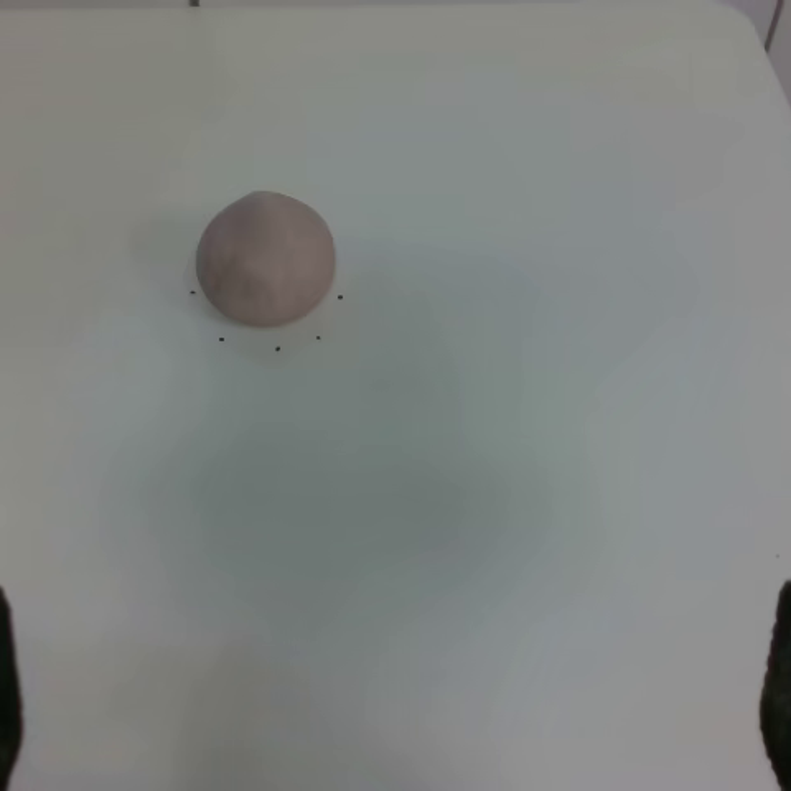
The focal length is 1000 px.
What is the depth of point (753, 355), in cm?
50.4
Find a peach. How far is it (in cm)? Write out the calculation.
Pixel: (264, 257)
Edges: (196, 259), (335, 259)
Size in pixels = 335 - 196 = 139 px
Real size ≈ 6.8 cm
Distance = focal length * real size / size in pixels = 1000 * 6.8 / 139 = 48.9 cm
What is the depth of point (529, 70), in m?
0.653
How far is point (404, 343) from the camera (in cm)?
50.3
